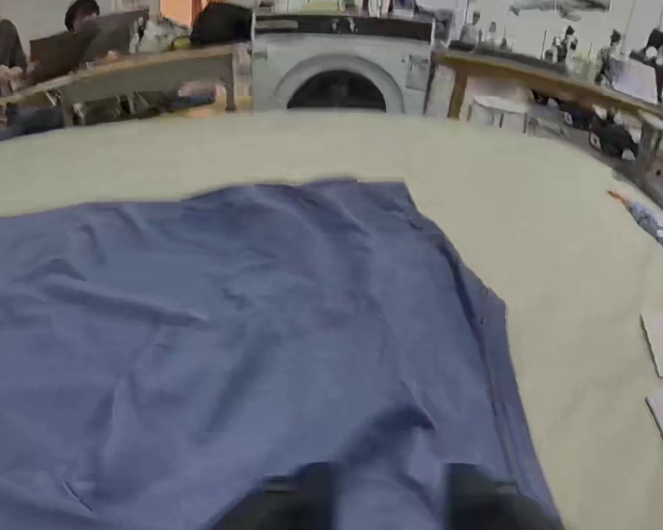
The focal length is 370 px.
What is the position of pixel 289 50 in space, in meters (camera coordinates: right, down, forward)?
(-0.159, -0.703, 1.110)

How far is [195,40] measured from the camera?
1.103 meters

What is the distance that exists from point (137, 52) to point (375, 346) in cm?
144.4

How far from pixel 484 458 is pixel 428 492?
4.0 cm

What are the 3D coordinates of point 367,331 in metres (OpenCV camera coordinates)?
(0.024, 0.046, 0.252)

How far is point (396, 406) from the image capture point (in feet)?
0.660

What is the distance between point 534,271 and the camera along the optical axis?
336 mm

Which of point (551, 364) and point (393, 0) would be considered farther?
point (393, 0)

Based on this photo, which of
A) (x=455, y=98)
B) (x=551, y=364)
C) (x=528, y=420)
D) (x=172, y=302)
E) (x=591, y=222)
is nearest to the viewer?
(x=528, y=420)

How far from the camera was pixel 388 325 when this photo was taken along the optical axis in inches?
10.09

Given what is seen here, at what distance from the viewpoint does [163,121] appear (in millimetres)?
928

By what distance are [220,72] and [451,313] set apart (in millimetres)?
1300

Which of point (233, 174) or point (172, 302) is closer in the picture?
point (172, 302)

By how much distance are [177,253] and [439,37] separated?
1230 mm

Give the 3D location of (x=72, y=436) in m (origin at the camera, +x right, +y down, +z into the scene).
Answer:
(-0.166, 0.098, 0.182)

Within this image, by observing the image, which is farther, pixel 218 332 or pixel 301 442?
pixel 218 332

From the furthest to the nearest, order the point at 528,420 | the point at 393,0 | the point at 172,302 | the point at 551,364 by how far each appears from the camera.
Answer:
1. the point at 393,0
2. the point at 172,302
3. the point at 551,364
4. the point at 528,420

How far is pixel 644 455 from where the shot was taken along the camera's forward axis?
6.44 inches

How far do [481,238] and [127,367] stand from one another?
35.8 centimetres

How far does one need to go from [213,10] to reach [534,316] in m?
1.340

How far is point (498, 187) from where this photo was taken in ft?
1.706

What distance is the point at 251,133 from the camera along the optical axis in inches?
29.00

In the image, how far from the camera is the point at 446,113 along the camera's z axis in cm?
125.3
